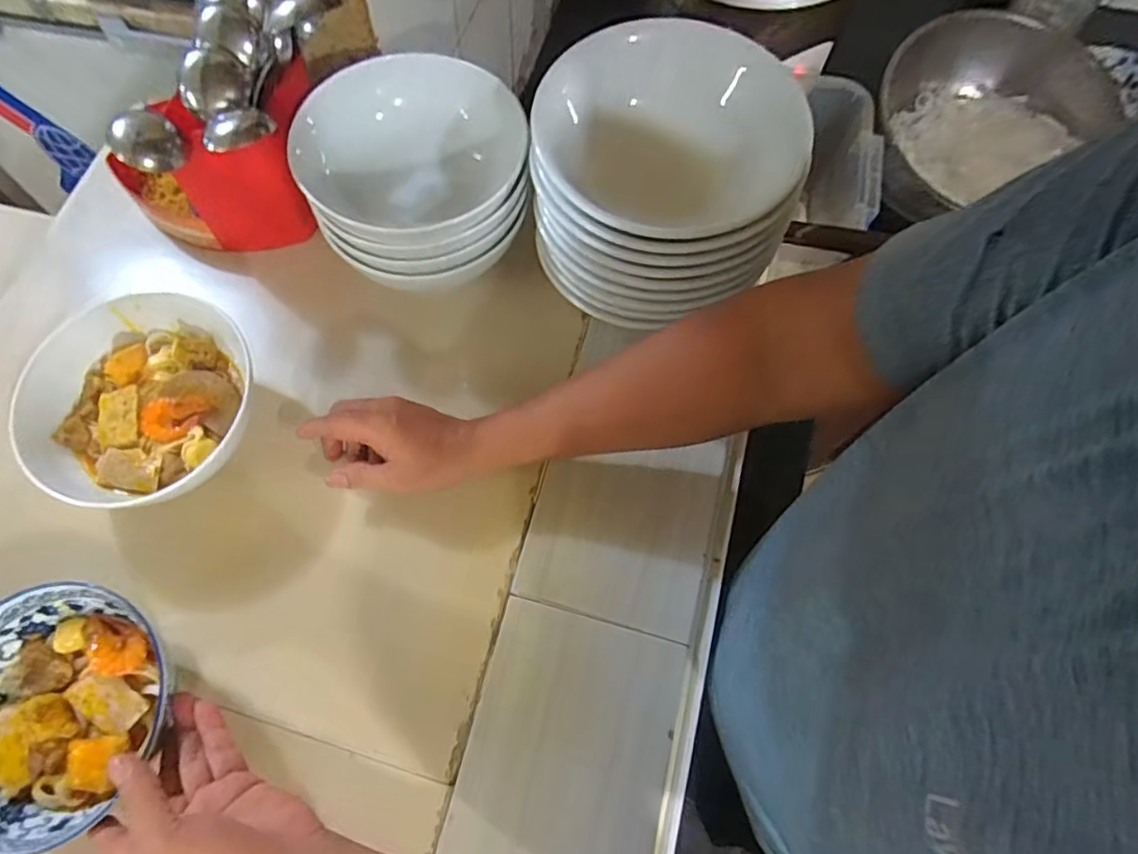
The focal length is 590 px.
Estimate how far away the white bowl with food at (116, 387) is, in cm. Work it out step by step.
Endpoints: (10, 403), (248, 403)
Actual span ≈ 21.2 cm
Span in pixels = 248 - 10 = 238 px
Distance = focal length × actual span / span in pixels = 590 × 21.2 / 238 = 52.6 cm
